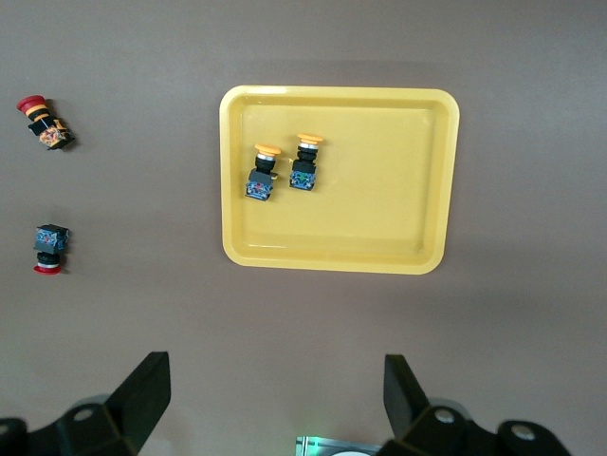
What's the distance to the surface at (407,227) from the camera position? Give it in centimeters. 56.7 cm
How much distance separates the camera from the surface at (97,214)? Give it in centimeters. 60.3 cm
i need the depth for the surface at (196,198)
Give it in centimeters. 58.4 cm
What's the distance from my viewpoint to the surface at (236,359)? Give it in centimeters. 64.5 cm
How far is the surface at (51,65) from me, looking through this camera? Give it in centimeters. 55.2 cm
